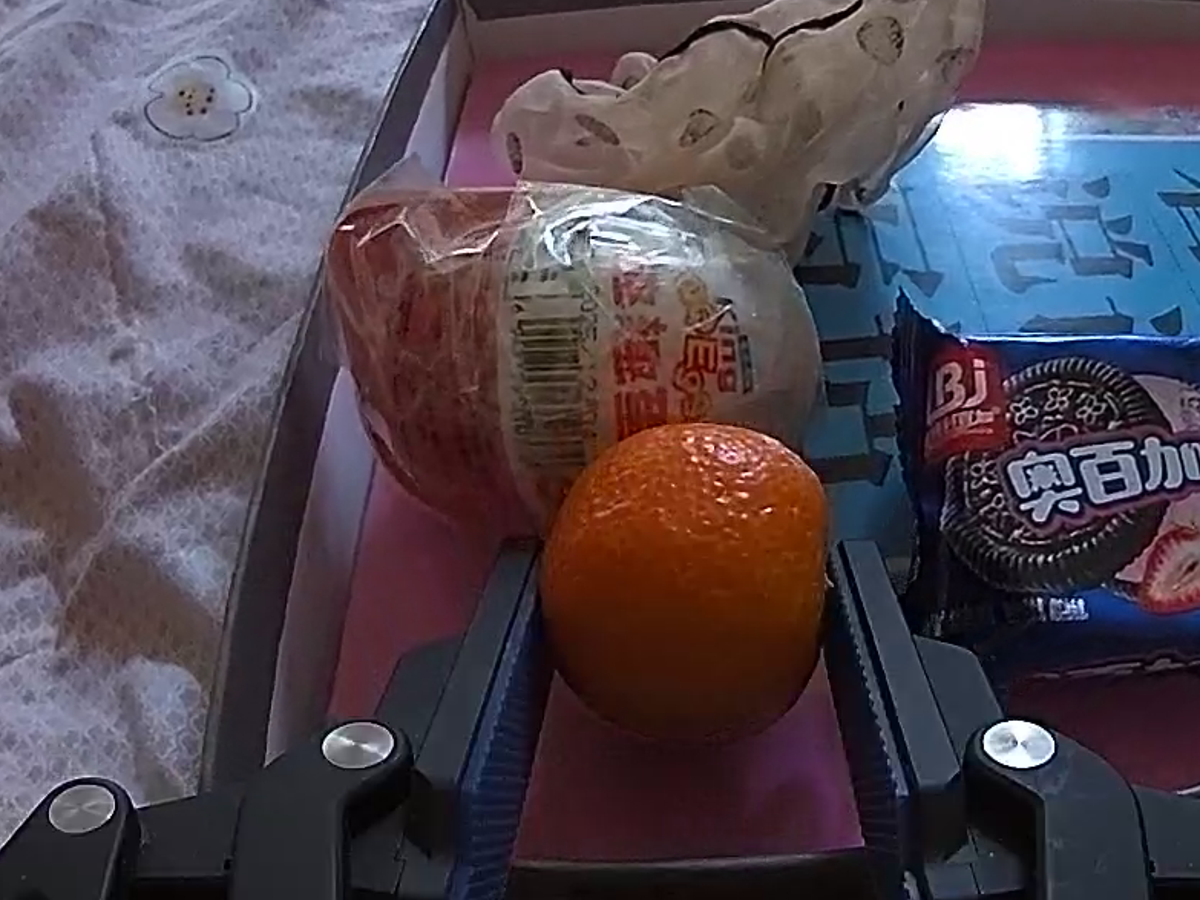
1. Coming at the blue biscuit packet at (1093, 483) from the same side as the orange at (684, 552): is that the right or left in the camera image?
left
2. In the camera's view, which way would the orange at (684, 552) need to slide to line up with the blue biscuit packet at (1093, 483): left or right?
right
